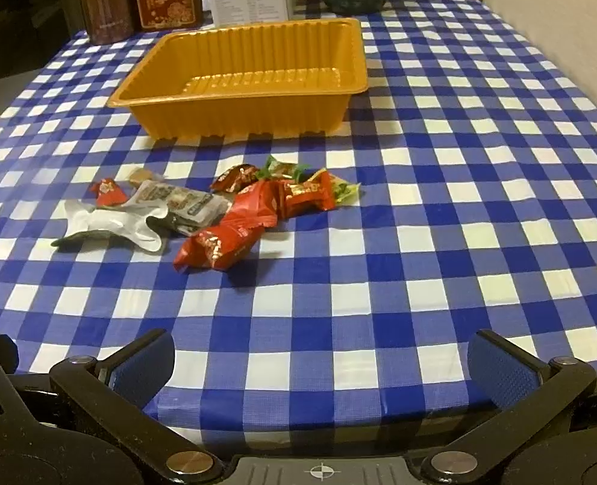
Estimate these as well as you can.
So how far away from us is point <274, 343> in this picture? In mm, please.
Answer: That's 296 millimetres.
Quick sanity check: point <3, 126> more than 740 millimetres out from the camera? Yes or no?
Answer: No
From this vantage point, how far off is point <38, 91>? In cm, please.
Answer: Close to 62.2 centimetres.
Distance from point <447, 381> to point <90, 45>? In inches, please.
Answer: The distance is about 32.8 inches.
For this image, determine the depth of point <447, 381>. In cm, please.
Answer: Roughly 26.4 centimetres from the viewpoint.
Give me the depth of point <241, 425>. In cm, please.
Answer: Somewhere near 25.7 centimetres.
